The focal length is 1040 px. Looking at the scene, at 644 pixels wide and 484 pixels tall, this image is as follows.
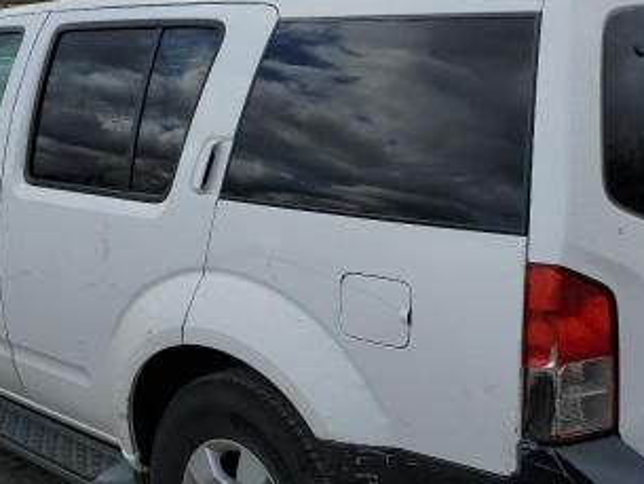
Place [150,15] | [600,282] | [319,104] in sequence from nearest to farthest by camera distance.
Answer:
[600,282]
[319,104]
[150,15]

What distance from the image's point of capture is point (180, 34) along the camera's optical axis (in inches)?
119

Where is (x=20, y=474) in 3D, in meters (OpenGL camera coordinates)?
(-1.20, -0.92, -4.13)

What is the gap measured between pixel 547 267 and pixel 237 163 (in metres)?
0.96

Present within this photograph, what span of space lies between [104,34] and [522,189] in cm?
166

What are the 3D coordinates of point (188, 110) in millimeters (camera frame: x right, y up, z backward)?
(-371, 364, -2934)

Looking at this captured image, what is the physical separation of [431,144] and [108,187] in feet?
3.86

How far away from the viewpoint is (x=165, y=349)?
9.47ft

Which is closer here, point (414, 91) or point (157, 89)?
point (414, 91)

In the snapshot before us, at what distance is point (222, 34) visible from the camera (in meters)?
2.89

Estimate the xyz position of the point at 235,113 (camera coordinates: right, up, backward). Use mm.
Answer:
(-230, 341, -2793)

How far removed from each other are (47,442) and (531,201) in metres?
1.99

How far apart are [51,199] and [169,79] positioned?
612mm

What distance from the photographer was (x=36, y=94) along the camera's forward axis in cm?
348

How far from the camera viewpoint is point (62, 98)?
11.2 ft

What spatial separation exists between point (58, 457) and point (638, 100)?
2108 millimetres

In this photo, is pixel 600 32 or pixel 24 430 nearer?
pixel 600 32

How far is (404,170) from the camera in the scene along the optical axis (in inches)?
94.6

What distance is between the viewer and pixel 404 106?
2448mm

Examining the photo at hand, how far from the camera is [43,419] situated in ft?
11.8

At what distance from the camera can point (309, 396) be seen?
2476 millimetres

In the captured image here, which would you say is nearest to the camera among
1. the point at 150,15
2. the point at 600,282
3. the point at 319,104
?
the point at 600,282
